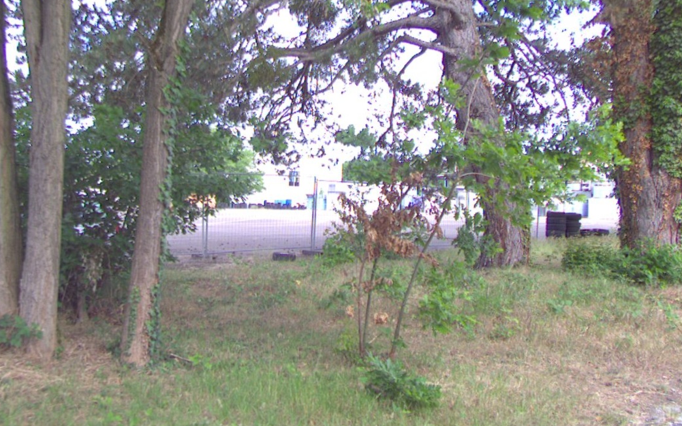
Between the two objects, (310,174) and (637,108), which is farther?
(310,174)

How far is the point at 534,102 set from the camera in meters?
18.0

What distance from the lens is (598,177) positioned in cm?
485

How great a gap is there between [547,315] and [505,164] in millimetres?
3047

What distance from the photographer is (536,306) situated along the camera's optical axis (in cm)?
740

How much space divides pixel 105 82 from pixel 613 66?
27.0 ft

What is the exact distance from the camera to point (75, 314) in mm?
6272

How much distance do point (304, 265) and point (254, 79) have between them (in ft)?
14.5

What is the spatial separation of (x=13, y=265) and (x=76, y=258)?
1.09m

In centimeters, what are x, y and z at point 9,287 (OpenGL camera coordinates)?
(-248, -54, -459)

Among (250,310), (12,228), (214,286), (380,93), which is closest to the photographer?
(12,228)

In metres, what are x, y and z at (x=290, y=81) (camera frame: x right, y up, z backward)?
(-1.31, 3.18, -16.34)

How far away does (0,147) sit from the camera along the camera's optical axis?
4.59 meters

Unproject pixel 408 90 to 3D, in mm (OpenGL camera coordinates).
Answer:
(1803, 3215, -18024)

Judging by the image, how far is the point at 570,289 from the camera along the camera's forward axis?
26.6 feet

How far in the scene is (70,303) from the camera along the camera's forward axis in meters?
6.29

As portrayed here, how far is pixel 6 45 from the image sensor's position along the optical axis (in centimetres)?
477

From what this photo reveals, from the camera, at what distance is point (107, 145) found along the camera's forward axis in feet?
19.1

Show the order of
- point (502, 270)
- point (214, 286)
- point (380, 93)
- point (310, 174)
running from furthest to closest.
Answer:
point (380, 93) → point (310, 174) → point (502, 270) → point (214, 286)

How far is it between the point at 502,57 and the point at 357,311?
388 centimetres

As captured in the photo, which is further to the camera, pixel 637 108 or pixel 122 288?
pixel 637 108

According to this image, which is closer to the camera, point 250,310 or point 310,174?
point 250,310

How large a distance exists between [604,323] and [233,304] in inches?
160
